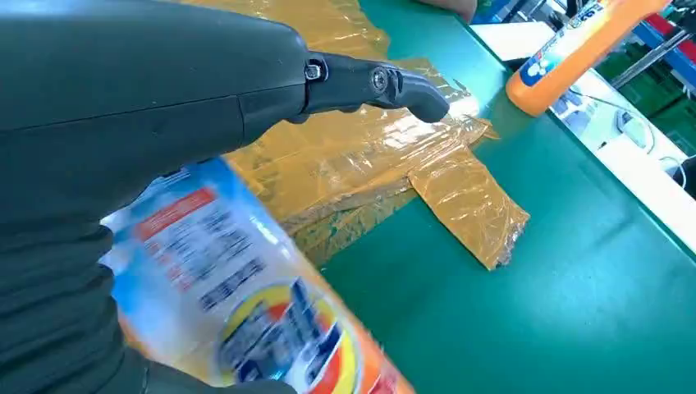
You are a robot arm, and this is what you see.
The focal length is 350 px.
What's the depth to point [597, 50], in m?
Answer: 0.50
